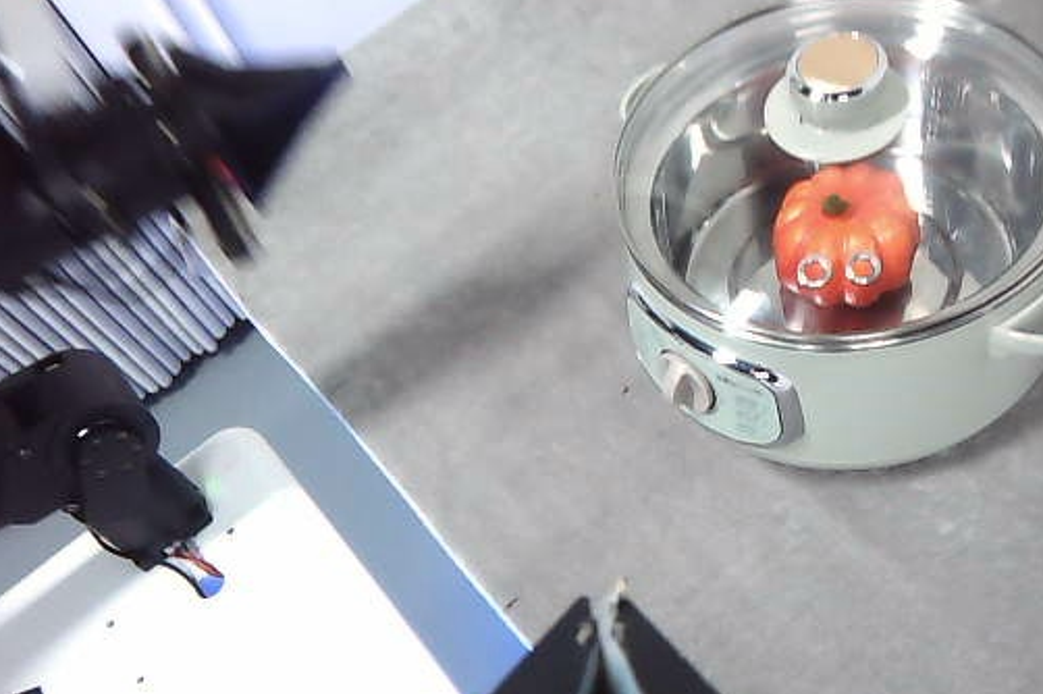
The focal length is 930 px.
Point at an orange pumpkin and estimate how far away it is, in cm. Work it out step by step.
Pixel: (846, 223)
Opposite edges: (773, 234), (919, 234)
Size in the image = 919 - 773 = 146 px
Real size ~ 7.8 cm
Distance = focal length * real size / size in the image = 930 * 7.8 / 146 = 49.7 cm
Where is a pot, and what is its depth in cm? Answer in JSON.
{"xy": [948, 100], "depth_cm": 52.9}
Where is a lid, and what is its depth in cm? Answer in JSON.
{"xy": [967, 198], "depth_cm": 56.3}
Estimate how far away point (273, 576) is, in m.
0.59
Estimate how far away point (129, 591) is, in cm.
60.9
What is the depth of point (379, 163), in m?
0.78
